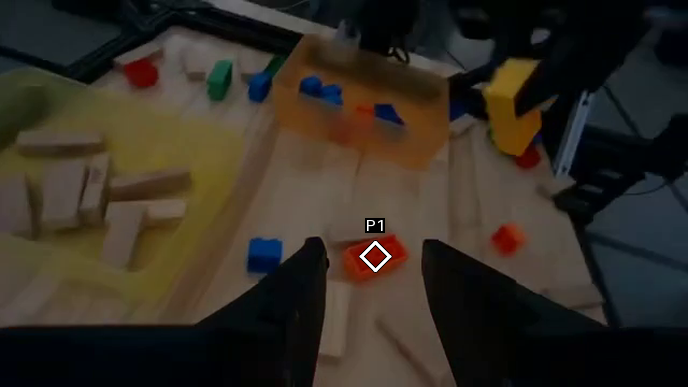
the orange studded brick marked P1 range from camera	14.9 inches
